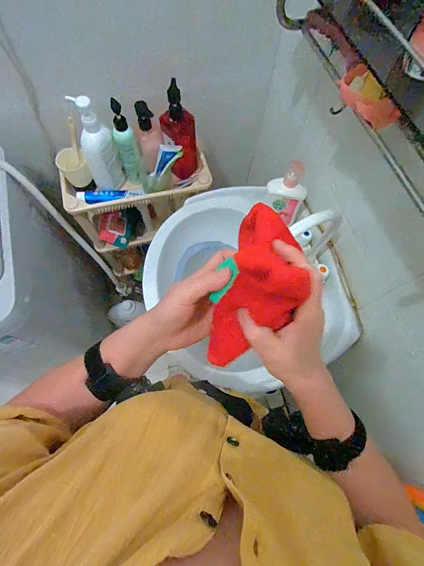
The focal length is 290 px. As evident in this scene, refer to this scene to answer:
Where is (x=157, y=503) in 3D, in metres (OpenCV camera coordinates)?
(-0.035, 0.143, 0.185)

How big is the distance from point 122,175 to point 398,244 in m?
0.688

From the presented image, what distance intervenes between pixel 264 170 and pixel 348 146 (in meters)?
0.474

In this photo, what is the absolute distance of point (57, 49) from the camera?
0.677 metres

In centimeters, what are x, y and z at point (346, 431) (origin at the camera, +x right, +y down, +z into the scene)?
(13.7, 15.1, 29.0)

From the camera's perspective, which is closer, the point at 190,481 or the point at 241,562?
the point at 241,562

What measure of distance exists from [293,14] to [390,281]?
0.493 metres

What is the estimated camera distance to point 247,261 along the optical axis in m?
0.243

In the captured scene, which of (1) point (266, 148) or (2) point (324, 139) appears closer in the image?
(2) point (324, 139)

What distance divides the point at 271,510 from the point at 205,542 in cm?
7.1

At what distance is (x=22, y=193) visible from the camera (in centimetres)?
73.0

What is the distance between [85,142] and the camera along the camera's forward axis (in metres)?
0.679

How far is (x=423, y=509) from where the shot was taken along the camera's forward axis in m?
0.517

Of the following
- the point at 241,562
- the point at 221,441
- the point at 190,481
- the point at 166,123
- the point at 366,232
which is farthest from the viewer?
the point at 166,123

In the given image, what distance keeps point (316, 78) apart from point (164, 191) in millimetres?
438

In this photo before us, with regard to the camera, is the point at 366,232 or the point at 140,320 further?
the point at 366,232

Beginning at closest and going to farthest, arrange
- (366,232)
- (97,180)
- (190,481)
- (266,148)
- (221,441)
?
(190,481) → (221,441) → (366,232) → (97,180) → (266,148)

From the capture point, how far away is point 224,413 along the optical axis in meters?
0.322

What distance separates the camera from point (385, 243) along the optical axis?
54.7 cm

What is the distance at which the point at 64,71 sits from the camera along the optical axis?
0.719 meters

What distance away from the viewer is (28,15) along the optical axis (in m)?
0.608

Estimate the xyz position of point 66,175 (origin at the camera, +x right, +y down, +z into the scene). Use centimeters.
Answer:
(-37.8, -28.0, 74.4)

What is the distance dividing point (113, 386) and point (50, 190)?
2.722 feet
